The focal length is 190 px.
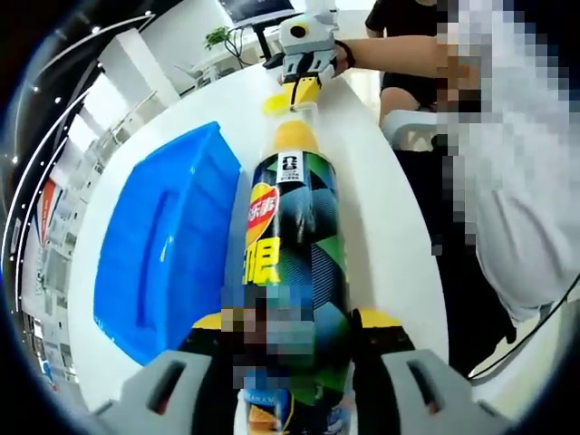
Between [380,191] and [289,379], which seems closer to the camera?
[289,379]

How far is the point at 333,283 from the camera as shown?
3.71 inches

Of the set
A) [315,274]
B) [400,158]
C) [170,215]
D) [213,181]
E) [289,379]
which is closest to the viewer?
[289,379]

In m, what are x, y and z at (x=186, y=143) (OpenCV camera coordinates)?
(-0.127, -0.089, 0.180)

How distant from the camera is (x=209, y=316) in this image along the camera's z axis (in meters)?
0.091

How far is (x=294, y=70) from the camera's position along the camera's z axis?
0.213 metres

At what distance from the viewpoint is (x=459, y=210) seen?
0.626 ft

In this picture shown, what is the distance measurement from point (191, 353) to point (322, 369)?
59 millimetres

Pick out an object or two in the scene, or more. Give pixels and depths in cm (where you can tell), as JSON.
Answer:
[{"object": "chip container", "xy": [294, 245], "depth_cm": 9.5}, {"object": "white table", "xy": [390, 208], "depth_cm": 15.9}, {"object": "blue box", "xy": [163, 245]}]

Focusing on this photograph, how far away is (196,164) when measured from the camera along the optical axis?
13.7 cm

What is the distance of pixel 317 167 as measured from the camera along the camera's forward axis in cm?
12.0

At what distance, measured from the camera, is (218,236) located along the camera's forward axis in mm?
170

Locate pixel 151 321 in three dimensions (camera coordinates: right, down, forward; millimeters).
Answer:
(-179, 124, 160)

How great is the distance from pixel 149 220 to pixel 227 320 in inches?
9.46

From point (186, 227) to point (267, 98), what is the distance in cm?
31.0

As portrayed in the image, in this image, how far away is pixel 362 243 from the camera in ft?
0.501

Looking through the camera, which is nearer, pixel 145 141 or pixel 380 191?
pixel 380 191

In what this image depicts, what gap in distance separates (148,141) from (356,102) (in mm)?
624
